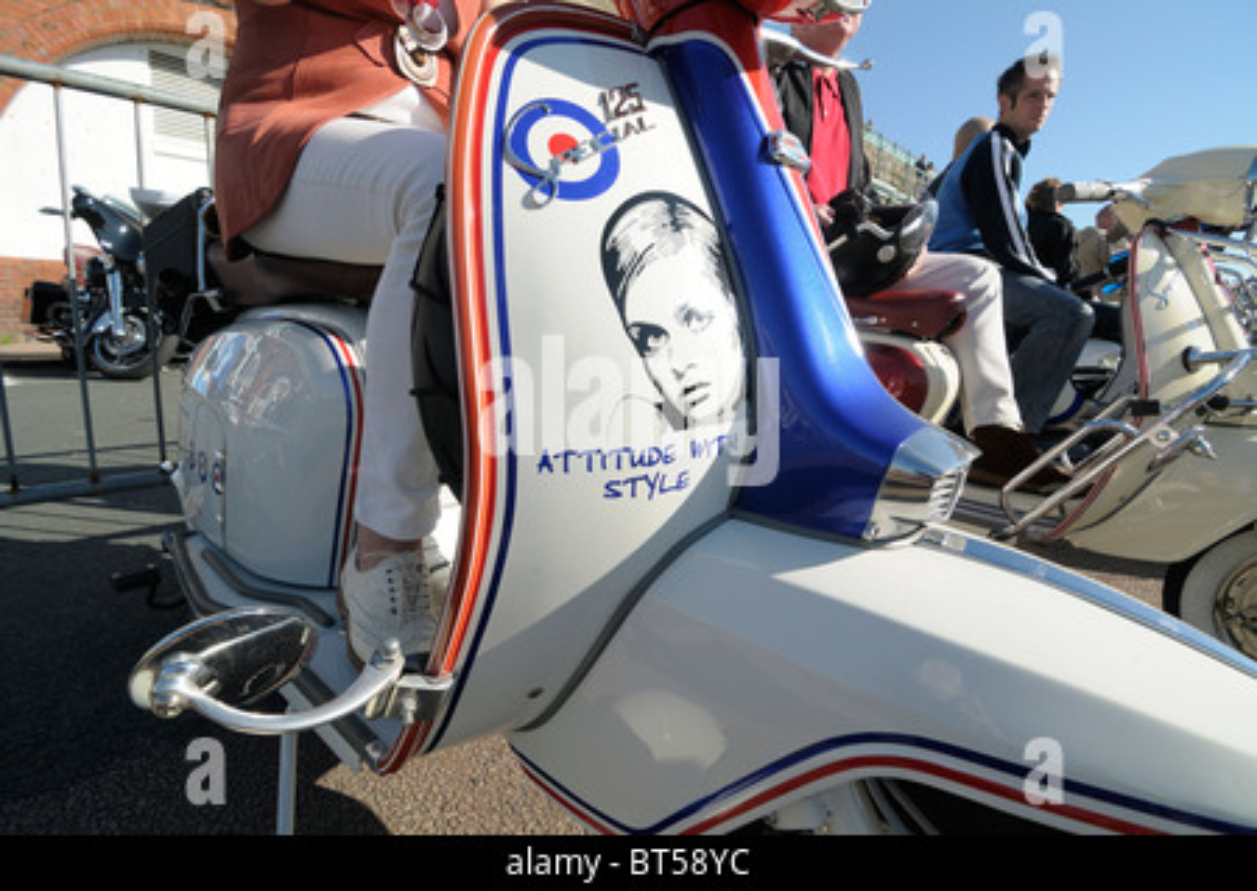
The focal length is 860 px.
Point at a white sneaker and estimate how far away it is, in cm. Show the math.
Location: (386, 604)
Edges: (364, 663), (392, 557)
Size in pixels = sqrt((392 - 364)^2 + (663 - 557)^2) = 110 px
Physical size ≈ 12.6 cm
Depth = focal length * physical size / size in pixels = 860 * 12.6 / 110 = 98.5 cm
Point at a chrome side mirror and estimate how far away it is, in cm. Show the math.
Location: (263, 668)
Edges: (138, 663), (448, 691)
Size in pixels = sqrt((448 - 138)^2 + (691 - 663)^2) = 311 px
Physical size ≈ 29.8 cm
Depth = focal length * physical size / size in pixels = 860 * 29.8 / 311 = 82.4 cm
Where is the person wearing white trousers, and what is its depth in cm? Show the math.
Location: (375, 230)
Edges: (364, 113), (403, 649)
Size in pixels = sqrt((403 - 364)^2 + (649 - 113)^2) = 537 px
Physical size ≈ 62.3 cm
Depth = focal length * physical size / size in pixels = 860 * 62.3 / 537 = 99.8 cm
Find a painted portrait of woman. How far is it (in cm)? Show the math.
Location: (677, 308)
Edges: (643, 194), (710, 425)
Size in pixels = sqrt((710 - 643)^2 + (425 - 194)^2) = 241 px
Physical size ≈ 24.8 cm
Depth = focal length * physical size / size in pixels = 860 * 24.8 / 241 = 88.5 cm
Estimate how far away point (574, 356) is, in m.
0.844
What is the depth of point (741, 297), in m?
0.938
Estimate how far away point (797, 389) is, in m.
0.898
